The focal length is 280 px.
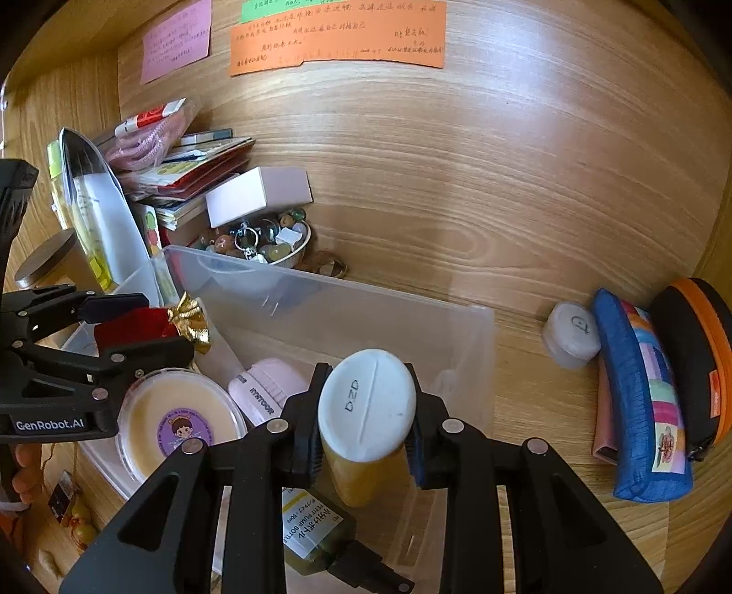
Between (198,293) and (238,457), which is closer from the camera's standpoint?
(238,457)

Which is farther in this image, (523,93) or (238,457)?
(523,93)

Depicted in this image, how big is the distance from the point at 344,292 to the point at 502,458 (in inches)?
4.97

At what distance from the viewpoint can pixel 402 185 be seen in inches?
9.04

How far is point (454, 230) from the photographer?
23.9 centimetres

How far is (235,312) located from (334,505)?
0.608 ft

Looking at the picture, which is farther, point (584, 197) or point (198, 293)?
point (198, 293)

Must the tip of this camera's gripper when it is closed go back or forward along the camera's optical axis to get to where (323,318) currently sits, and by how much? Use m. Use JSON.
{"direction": "forward", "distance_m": 0.063}

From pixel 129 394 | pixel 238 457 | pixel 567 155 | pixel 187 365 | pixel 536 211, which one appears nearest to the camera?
pixel 238 457

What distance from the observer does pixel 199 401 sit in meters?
0.111

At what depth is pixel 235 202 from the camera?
0.206 m

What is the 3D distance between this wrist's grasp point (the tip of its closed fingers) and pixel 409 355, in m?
0.067

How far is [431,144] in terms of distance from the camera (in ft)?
0.652

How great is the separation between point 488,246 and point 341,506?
0.233 m

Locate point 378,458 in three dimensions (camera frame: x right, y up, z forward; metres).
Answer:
(0.004, -0.039, 0.064)

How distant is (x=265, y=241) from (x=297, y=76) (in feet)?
0.516

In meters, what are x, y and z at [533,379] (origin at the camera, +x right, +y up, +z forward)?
(0.147, -0.065, 0.203)

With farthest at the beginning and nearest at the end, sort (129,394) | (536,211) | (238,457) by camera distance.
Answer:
(536,211)
(129,394)
(238,457)

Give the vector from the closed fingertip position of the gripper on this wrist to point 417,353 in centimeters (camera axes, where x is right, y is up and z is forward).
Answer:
(3.6, 0.3, 5.6)

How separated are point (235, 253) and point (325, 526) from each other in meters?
0.209

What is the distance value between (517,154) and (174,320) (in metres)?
0.274

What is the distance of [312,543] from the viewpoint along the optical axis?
0.276 ft

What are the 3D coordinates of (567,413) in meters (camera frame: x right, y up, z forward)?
(0.170, -0.091, 0.175)

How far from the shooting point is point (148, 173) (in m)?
0.177

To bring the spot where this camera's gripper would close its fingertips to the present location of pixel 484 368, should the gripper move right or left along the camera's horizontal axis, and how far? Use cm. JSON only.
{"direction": "right", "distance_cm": 5.6}

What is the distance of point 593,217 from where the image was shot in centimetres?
17.6

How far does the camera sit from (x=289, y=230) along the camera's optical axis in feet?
0.796
